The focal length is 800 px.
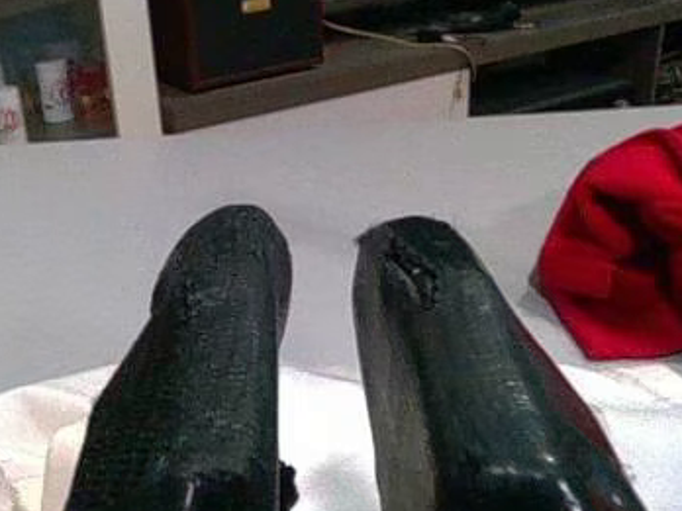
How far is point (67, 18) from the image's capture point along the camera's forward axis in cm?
104.9

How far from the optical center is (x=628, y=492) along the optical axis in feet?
0.216

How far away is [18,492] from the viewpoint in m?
0.207

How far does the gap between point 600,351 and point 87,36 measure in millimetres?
915

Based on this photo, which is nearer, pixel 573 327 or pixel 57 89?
pixel 573 327

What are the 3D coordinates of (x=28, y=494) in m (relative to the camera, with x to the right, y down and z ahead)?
(-0.084, 0.064, 0.210)

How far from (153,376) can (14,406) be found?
223 millimetres

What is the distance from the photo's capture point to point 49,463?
0.205 m

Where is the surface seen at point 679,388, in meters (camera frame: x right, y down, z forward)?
(0.131, 0.051, 0.332)

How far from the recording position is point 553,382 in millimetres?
71

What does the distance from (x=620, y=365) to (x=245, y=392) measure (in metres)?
0.312

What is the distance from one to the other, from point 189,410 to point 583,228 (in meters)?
0.353

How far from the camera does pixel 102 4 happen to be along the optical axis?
3.297 ft

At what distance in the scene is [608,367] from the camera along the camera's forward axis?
348mm

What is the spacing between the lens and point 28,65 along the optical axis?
1071 millimetres

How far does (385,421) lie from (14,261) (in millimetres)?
406

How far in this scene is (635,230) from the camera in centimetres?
38.6

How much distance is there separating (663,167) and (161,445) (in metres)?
0.373

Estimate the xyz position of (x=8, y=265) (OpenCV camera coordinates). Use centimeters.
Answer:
(-19.0, 0.6, 43.8)
